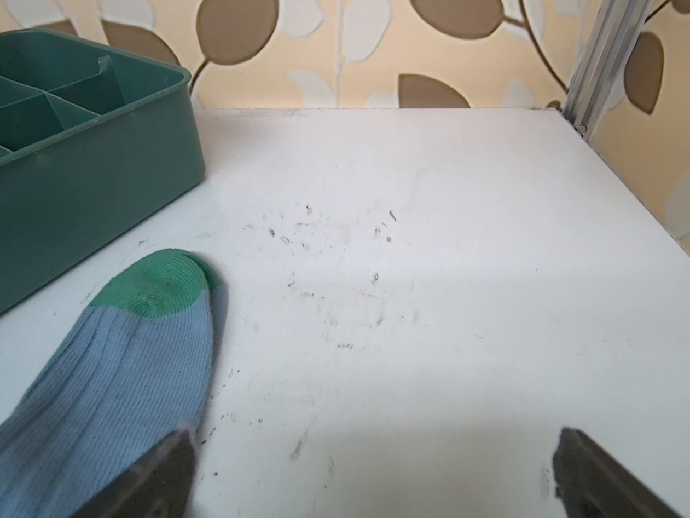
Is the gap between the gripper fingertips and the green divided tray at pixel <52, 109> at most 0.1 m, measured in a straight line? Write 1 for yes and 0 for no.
0
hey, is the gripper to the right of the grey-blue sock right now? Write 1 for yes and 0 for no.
1
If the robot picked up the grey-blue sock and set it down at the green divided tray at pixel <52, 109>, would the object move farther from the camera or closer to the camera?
farther
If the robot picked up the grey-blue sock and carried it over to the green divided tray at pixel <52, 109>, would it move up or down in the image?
up
